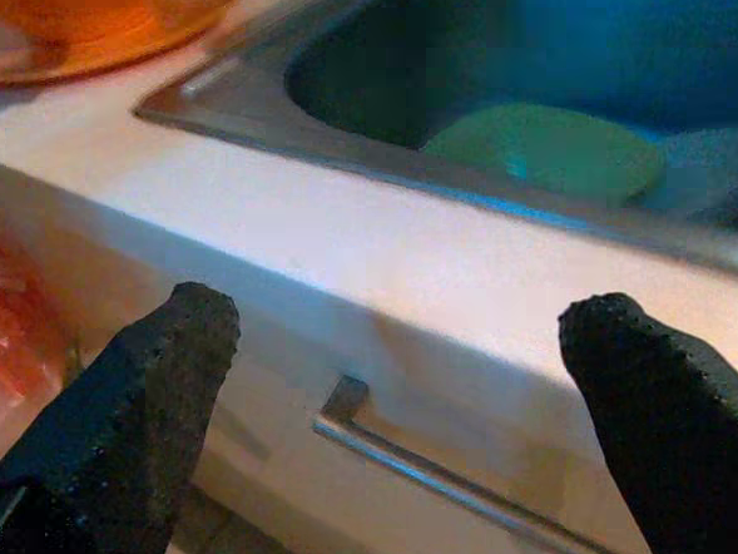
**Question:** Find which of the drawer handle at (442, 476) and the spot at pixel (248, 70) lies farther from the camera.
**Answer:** the spot at pixel (248, 70)

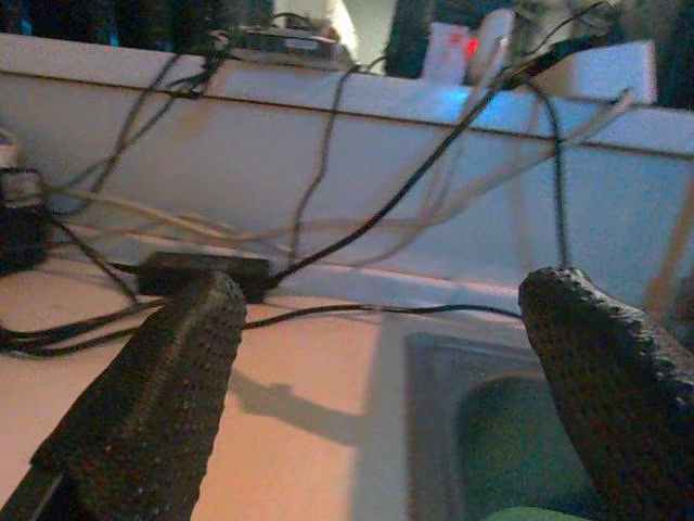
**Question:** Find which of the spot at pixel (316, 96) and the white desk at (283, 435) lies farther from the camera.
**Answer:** the spot at pixel (316, 96)

